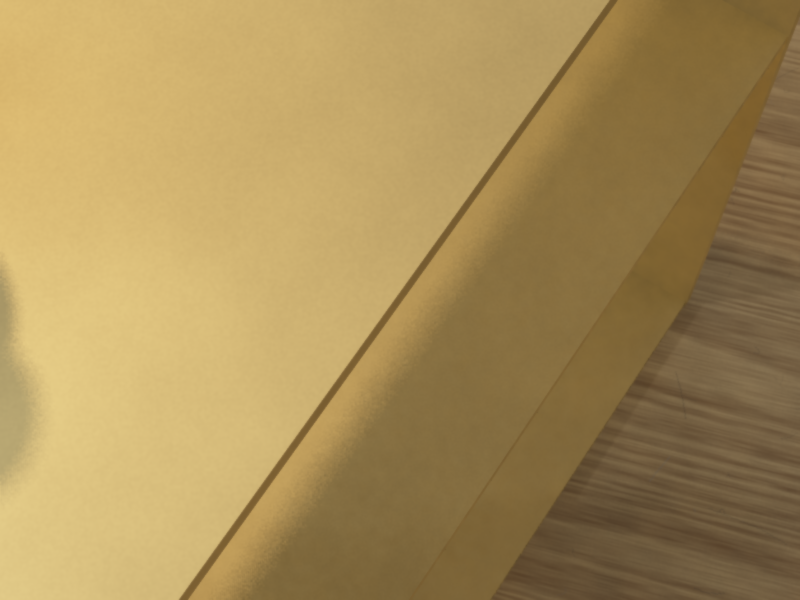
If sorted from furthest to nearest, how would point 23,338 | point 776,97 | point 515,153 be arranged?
1. point 776,97
2. point 515,153
3. point 23,338

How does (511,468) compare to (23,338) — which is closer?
(23,338)

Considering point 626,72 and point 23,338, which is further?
point 626,72

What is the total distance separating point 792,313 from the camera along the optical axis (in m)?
0.847

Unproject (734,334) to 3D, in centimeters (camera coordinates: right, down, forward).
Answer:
(16.1, 1.7, 84.3)

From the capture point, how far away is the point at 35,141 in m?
0.311

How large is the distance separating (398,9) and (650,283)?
54.4cm

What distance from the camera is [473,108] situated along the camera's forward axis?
312 mm

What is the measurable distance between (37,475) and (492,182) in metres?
0.320

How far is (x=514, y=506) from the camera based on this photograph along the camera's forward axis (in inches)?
31.82

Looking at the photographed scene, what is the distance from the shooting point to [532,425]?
822 mm

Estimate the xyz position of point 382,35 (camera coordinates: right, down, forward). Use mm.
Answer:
(-3, -48, 318)

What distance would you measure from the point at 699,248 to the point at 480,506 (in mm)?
155

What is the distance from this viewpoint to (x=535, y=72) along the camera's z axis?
314 millimetres

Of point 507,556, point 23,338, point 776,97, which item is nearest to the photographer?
point 23,338

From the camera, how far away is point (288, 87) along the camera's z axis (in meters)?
0.314

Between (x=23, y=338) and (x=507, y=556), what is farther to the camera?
(x=507, y=556)

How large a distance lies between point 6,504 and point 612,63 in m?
0.364

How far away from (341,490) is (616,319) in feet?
1.051

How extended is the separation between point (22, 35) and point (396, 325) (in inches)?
10.46

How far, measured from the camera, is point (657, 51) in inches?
23.81

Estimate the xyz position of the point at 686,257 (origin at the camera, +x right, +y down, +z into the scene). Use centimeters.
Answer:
(13.1, -2.0, 80.2)

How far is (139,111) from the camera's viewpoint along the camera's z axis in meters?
0.313
